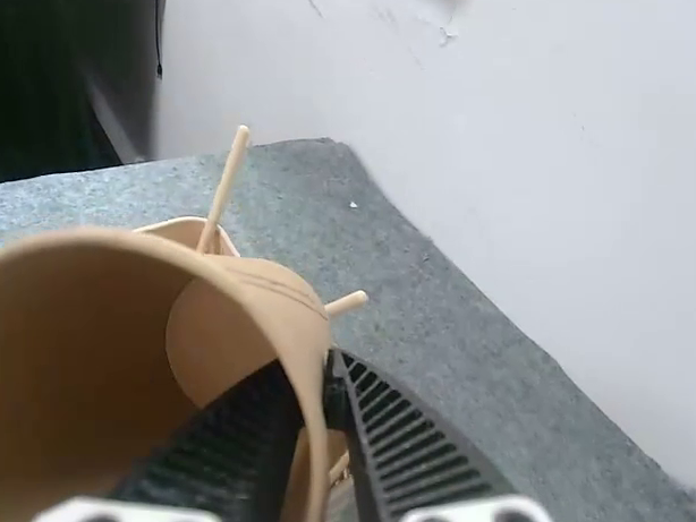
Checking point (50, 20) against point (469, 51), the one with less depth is point (469, 51).
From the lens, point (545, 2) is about 37.3 centimeters away.
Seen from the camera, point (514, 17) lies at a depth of 39.7 centimeters.
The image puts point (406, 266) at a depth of 49.7 centimeters.
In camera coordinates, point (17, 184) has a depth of 47.7 centimeters.
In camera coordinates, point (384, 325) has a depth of 43.7 centimeters.
